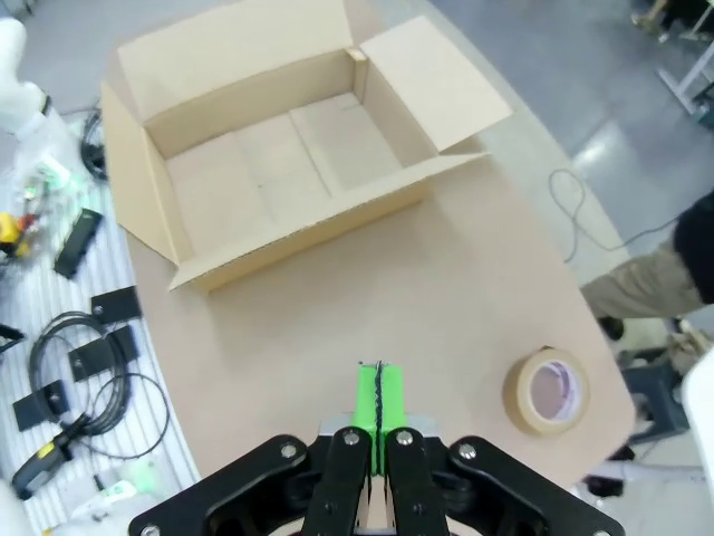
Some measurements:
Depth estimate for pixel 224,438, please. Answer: Roughly 18.5 in from the viewpoint.
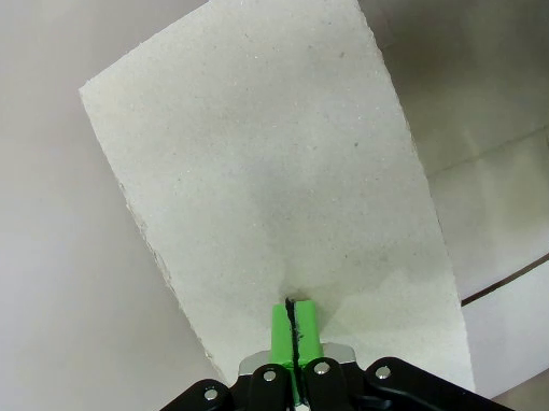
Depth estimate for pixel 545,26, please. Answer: Roughly 7.8 in from the viewpoint.
